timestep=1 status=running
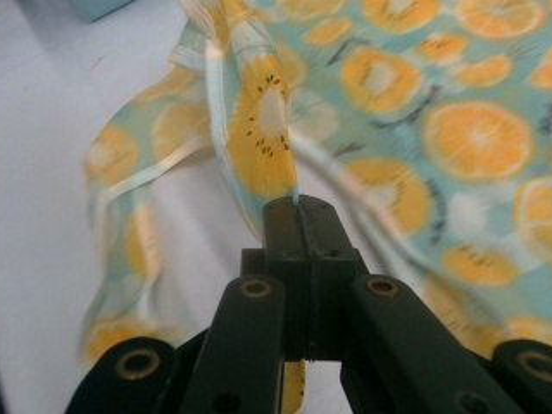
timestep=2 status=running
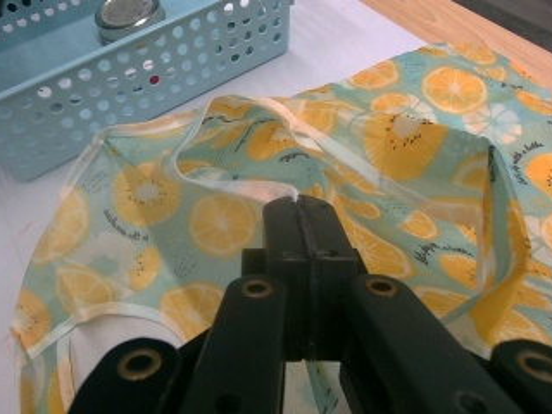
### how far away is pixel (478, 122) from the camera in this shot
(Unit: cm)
I'd say 30.1 centimetres.

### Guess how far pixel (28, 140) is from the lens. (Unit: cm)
27.2 centimetres or so.

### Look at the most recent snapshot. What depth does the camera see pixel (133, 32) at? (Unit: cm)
Maybe 36.0 centimetres.

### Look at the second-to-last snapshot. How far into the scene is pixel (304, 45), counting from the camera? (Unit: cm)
It's roughly 23.6 centimetres from the lens.

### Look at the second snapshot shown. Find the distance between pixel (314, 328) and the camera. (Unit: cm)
8.3 centimetres.

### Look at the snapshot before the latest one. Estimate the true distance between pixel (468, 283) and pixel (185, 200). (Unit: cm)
14.2 centimetres or so.

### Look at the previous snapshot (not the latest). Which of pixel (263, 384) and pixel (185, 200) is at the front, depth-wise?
Closer: pixel (263, 384)

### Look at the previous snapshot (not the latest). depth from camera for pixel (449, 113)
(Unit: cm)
About 20.1 centimetres.

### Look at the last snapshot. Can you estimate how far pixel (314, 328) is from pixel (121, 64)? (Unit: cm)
Roughly 25.7 centimetres in a straight line.

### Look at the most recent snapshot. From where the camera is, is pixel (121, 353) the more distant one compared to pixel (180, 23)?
no

